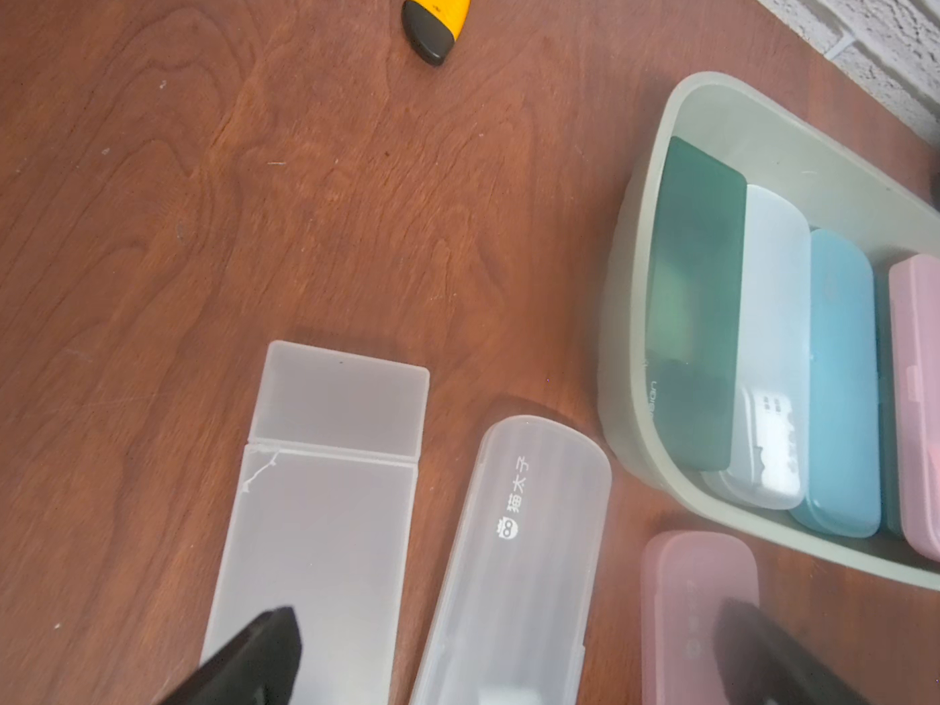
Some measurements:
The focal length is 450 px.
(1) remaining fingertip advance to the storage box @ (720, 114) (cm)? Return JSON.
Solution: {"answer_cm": 27.5}
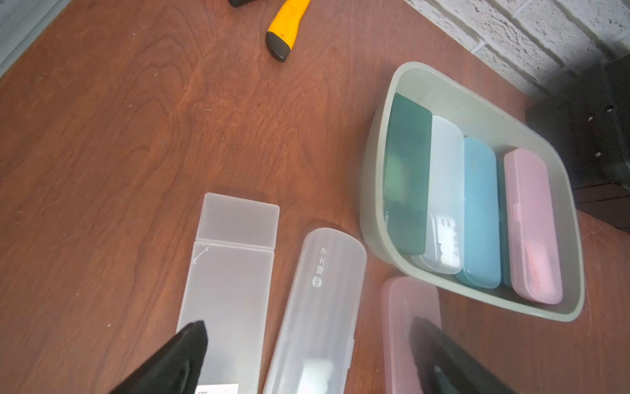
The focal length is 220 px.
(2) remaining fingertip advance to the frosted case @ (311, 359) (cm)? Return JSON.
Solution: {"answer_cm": 6.5}
